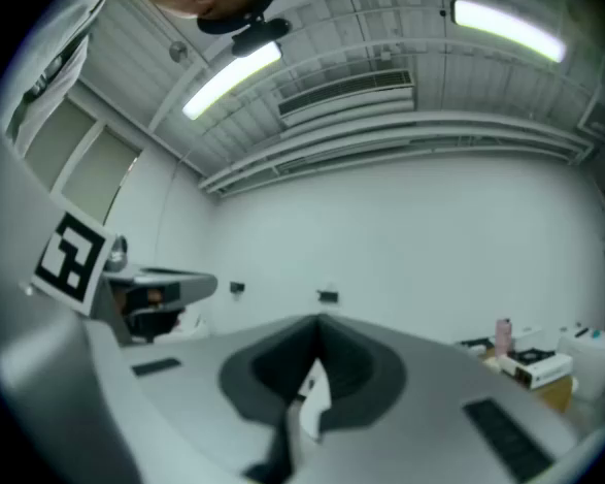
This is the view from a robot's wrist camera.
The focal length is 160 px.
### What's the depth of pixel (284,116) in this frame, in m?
1.318 m

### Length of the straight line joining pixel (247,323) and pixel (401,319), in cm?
156.9 cm

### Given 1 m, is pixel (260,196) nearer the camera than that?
No

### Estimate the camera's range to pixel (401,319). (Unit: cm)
99.4 cm

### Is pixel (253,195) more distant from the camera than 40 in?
Yes

